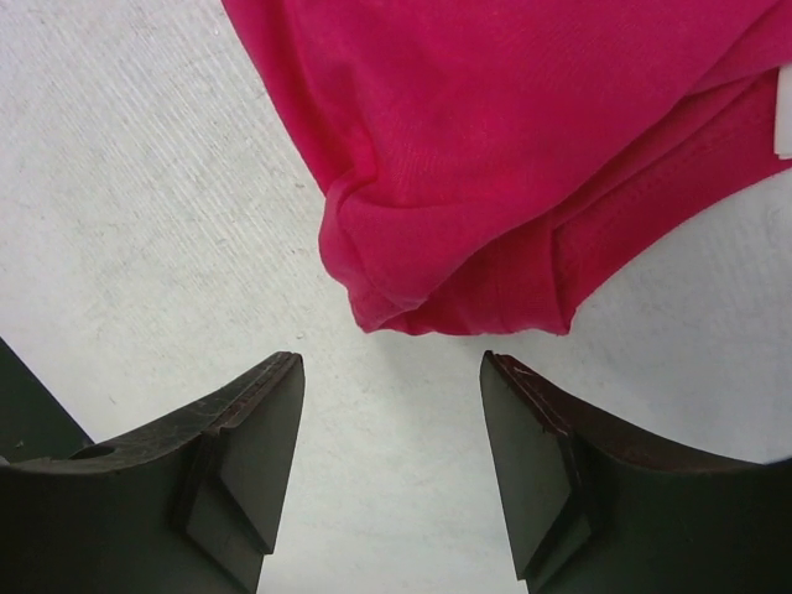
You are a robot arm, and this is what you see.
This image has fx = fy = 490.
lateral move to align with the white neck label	right 10.4 cm
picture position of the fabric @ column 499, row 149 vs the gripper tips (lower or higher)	higher
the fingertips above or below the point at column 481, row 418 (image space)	above
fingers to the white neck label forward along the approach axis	3.3 cm
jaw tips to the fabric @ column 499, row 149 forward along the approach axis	3.0 cm
